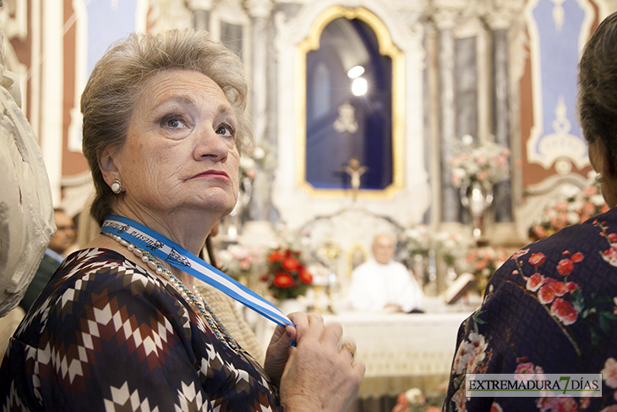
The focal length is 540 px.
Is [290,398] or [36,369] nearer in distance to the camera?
[36,369]

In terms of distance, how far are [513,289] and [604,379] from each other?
229 mm

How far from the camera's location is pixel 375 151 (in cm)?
714

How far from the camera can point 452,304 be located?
5.03 metres

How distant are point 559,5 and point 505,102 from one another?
5.57ft

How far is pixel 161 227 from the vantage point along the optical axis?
1.41 metres

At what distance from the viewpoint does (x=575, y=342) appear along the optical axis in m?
1.04

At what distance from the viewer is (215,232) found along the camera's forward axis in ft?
7.54

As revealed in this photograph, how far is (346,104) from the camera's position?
280 inches

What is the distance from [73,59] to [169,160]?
18.0 ft

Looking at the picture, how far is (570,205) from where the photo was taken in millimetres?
5898

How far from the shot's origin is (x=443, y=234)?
6.33 m

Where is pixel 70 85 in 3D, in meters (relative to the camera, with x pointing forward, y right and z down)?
(6.08, -2.67, -1.36)

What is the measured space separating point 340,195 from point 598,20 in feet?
14.6

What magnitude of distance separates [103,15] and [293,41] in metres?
2.26

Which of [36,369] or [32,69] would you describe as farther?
[32,69]

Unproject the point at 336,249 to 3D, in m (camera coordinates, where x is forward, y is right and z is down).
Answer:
(5.59, 0.29, 0.45)

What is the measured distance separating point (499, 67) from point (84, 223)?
6259 mm

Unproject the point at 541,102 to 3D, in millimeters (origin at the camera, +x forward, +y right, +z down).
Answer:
(7293, 3134, -1388)

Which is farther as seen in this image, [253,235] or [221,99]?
[253,235]

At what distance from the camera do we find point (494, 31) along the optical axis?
23.3ft

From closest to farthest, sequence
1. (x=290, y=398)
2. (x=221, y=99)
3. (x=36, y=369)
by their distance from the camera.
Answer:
(x=36, y=369), (x=290, y=398), (x=221, y=99)

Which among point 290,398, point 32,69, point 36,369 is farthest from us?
point 32,69
